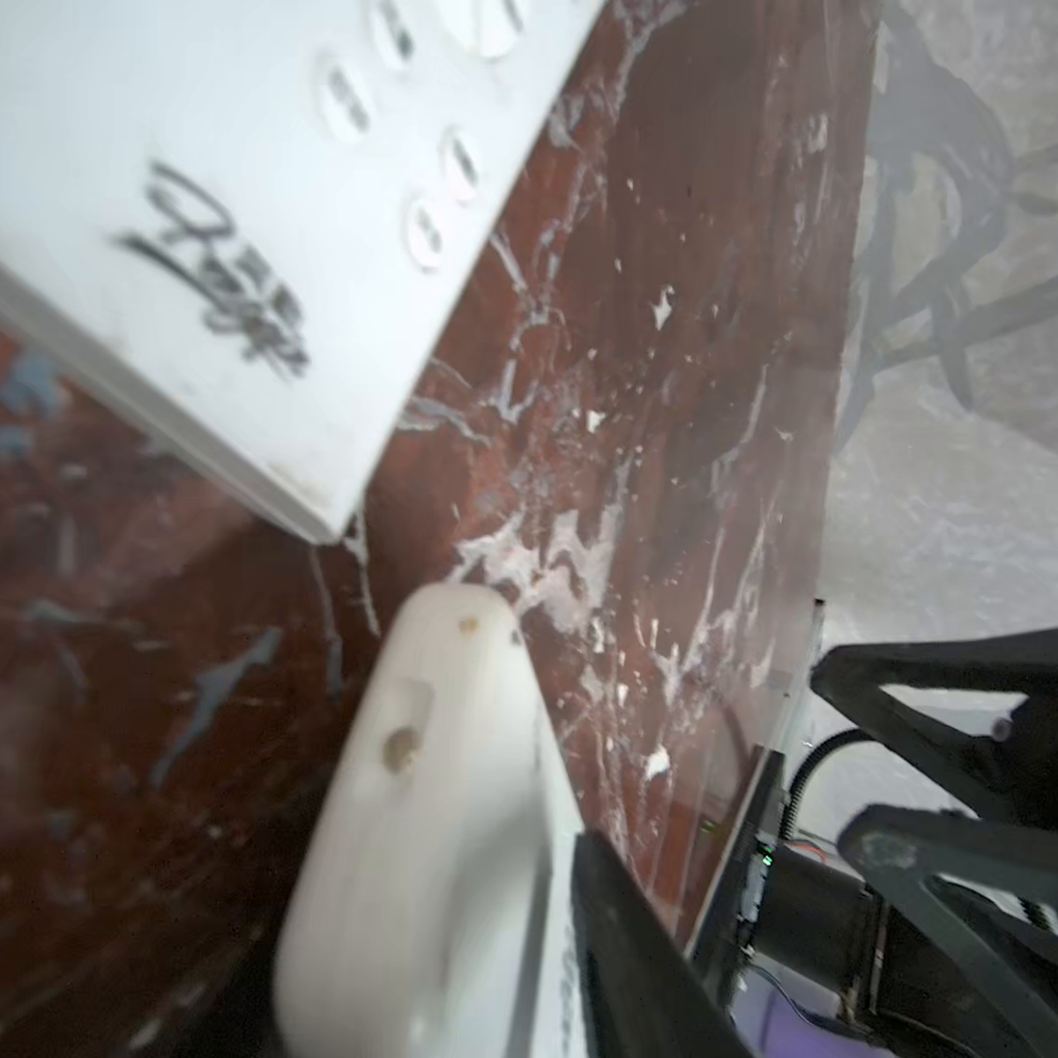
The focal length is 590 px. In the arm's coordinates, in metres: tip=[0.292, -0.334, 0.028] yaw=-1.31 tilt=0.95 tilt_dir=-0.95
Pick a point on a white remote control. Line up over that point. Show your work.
White remote control: pixel (205, 189)
Spot straight below the gripper: (459, 870)
Gap right in the picture: about -0.037 m
Gap up in the picture: about 0.084 m
Picture right, in the arm's axes = (cos(yaw), sin(yaw)) = (cos(-1.31), sin(-1.31)) = (0.258, -0.966)
Picture up, in the arm's axes = (-sin(yaw), cos(yaw)) = (0.966, 0.258)
Move = gap right * picture right + gap up * picture up = -0.037 * (0.258, -0.966) + 0.084 * (0.966, 0.258) = (0.072, 0.057) m
Target = tip + move = (0.292, -0.334) + (0.072, 0.057) = (0.364, -0.277) m
Length of the move = sqrt(0.072^2 + 0.057^2) = 0.092 m
Lined up already (within 0.02 m)? 0.092 >= 0.02, so no
